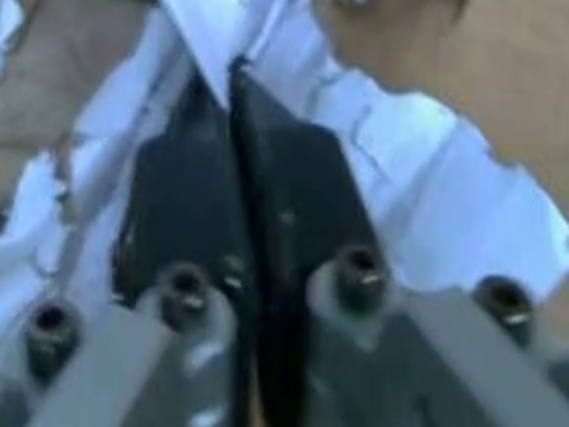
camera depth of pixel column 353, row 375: 93 millimetres
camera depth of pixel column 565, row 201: 135 millimetres
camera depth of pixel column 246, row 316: 96 millimetres
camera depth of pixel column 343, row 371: 93 millimetres
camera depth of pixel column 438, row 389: 80 millimetres
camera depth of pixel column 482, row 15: 146 millimetres
